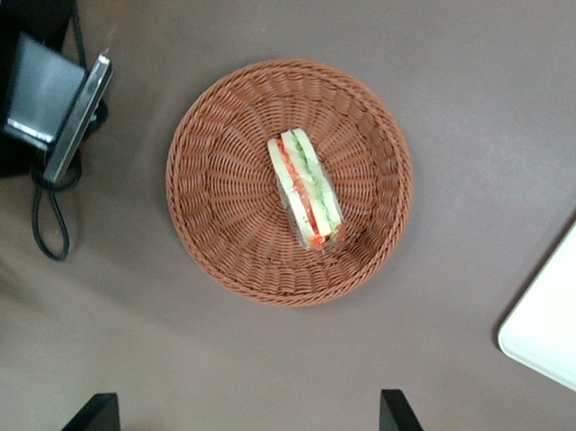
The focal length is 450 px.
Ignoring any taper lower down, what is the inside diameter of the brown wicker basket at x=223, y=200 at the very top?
28 centimetres
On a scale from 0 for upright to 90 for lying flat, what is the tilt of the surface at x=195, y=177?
35 degrees
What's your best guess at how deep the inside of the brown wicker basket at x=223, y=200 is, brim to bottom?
4 centimetres
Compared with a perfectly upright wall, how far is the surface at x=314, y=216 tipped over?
60 degrees
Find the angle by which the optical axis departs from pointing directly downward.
12 degrees
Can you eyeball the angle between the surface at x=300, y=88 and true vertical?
36 degrees
